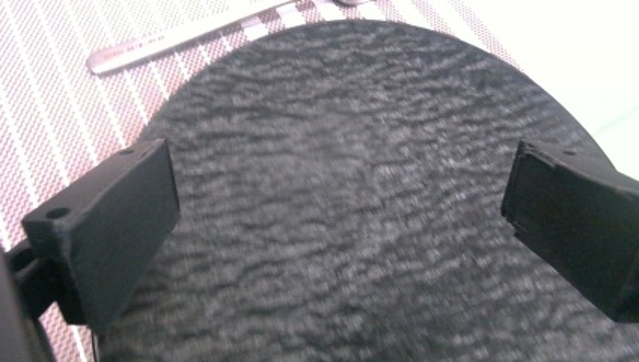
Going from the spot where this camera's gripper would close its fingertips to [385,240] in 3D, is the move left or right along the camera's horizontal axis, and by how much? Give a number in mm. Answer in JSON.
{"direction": "right", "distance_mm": 22}

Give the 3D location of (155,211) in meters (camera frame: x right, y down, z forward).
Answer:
(-0.039, 0.007, 0.078)

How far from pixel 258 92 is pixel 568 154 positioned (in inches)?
4.35

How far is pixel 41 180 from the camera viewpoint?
12.7 cm

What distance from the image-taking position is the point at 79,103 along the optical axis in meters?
0.14

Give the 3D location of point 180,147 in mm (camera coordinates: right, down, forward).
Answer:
(-54, -13, 125)

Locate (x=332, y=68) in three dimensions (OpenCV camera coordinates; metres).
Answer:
(0.006, -0.051, 0.148)

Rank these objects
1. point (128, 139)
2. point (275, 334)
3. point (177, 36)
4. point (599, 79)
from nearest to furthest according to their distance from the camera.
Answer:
point (275, 334)
point (128, 139)
point (177, 36)
point (599, 79)

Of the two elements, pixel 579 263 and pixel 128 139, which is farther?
pixel 128 139

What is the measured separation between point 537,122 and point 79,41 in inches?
8.63

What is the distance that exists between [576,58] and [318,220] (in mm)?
187

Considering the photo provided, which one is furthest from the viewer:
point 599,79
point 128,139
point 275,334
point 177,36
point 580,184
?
point 599,79

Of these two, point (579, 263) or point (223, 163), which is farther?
point (223, 163)

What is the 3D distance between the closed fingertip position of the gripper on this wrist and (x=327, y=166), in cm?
3.5

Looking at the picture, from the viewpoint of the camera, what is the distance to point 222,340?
112 millimetres

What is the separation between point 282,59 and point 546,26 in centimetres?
17.0

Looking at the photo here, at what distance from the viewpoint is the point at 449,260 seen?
137mm

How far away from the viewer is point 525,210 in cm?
8.3

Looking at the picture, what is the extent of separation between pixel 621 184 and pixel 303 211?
98mm

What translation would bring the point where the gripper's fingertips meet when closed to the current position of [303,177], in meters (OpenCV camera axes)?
(-0.011, 0.003, 0.031)

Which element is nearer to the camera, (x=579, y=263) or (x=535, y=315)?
(x=579, y=263)

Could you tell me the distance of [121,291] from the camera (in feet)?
0.22

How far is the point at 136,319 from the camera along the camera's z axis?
0.356ft

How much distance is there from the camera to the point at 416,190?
0.14 metres

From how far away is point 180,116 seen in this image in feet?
0.43

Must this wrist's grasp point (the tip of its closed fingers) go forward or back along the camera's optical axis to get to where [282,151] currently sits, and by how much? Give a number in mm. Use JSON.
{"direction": "forward", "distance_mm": 32}

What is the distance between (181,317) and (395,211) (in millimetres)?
91
